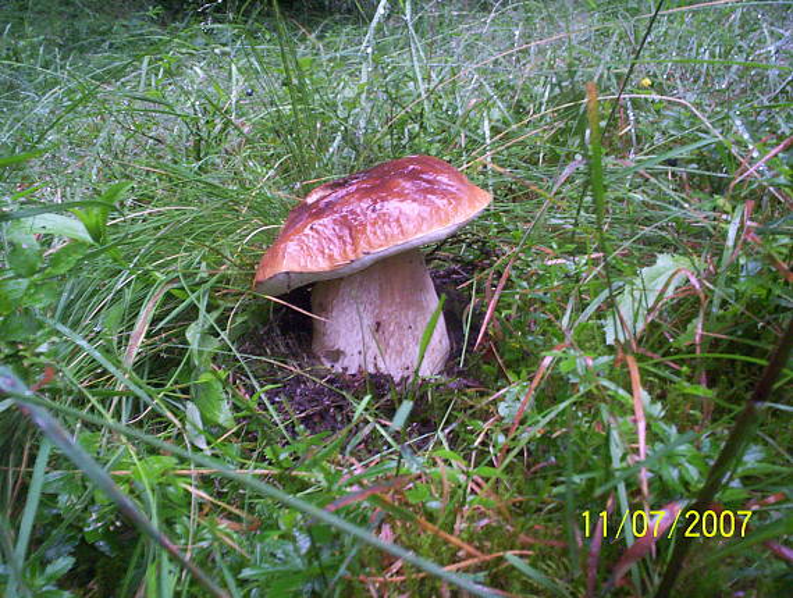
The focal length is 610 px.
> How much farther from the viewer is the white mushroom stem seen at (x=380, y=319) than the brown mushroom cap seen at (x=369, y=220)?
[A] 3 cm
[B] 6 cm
B
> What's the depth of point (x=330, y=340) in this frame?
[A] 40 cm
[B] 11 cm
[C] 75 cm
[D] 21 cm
A
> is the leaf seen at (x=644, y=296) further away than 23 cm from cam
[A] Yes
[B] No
A
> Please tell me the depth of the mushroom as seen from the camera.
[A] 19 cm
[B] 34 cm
B
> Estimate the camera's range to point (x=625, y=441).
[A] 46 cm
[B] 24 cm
B
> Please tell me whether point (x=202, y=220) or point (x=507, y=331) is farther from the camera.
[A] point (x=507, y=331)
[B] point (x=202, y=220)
B
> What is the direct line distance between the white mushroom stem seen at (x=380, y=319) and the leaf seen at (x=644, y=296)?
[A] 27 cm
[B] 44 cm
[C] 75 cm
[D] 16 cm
D
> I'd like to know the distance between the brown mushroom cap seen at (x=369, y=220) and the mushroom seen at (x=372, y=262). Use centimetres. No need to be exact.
2 cm
